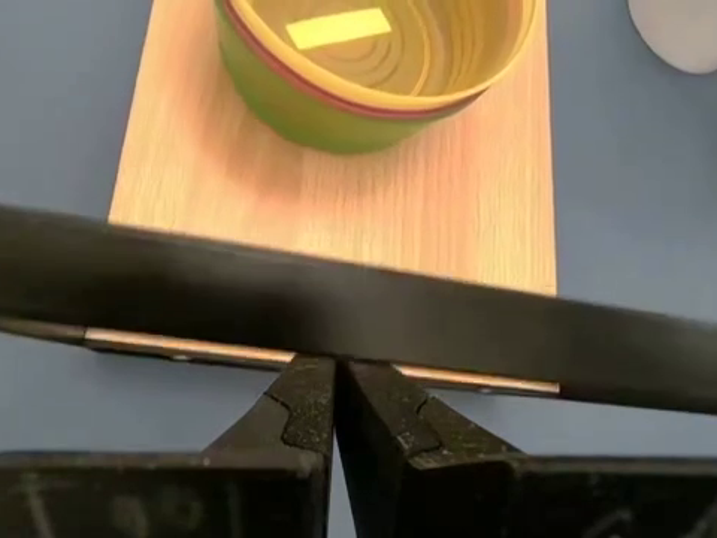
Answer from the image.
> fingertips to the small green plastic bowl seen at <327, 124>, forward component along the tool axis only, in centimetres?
10.3 centimetres.
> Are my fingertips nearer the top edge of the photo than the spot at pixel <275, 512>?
Yes.
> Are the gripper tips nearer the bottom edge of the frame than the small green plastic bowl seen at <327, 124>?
Yes.
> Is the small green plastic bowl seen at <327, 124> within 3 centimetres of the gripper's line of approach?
No.
